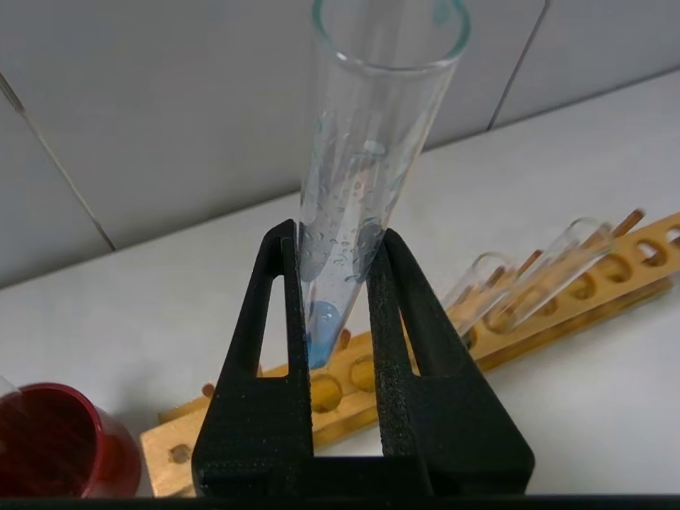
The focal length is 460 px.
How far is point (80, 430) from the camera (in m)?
0.284
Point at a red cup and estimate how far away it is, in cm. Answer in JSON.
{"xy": [66, 455], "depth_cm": 28.5}
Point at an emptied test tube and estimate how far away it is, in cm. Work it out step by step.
Position in the image: (583, 245)
Opposite edges: (535, 259), (560, 290)
Span in the image = sqrt((560 - 535)^2 + (290 - 259)^2) = 40 px
Physical span ≈ 2.7 cm
Distance = focal length * physical span / span in the image = 460 * 2.7 / 40 = 31.1 cm
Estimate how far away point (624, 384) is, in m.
0.341
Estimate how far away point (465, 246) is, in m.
0.405
